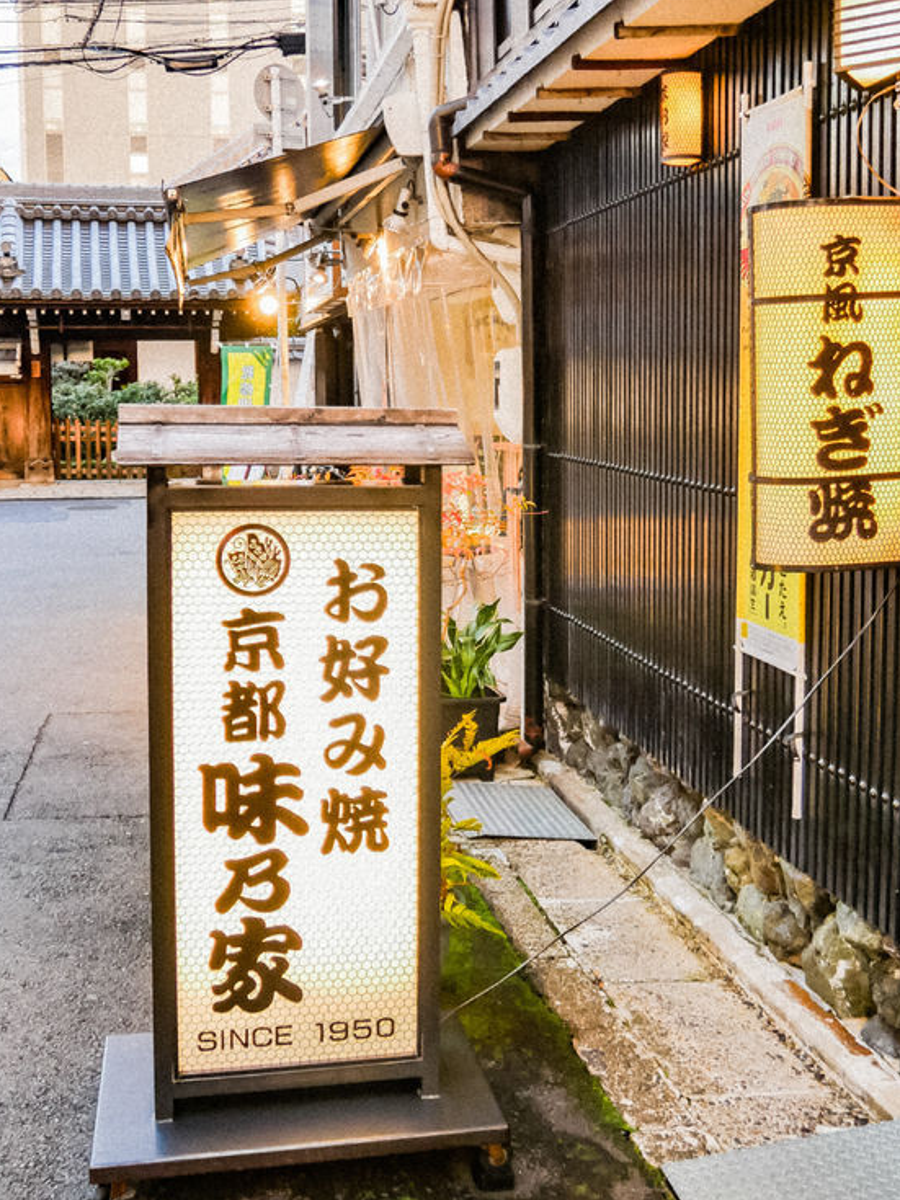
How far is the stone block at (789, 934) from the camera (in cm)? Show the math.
Edge pixels: (784, 900), (784, 960)
True size ≈ 30.0 cm
Size in pixels = 960 - 900 = 60 px
Focal length ≈ 1300 px
Distance from the camera = focal length * true size / size in pixels = 1300 * 30.0 / 60 = 650.0 cm
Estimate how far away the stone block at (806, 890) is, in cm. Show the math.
Edge pixels: (779, 859), (832, 910)
True size ≈ 35.9 cm
Size in pixels = sqrt((832 - 779)^2 + (910 - 859)^2) = 74 px
Distance from the camera = focal length * true size / size in pixels = 1300 * 35.9 / 74 = 630.7 cm
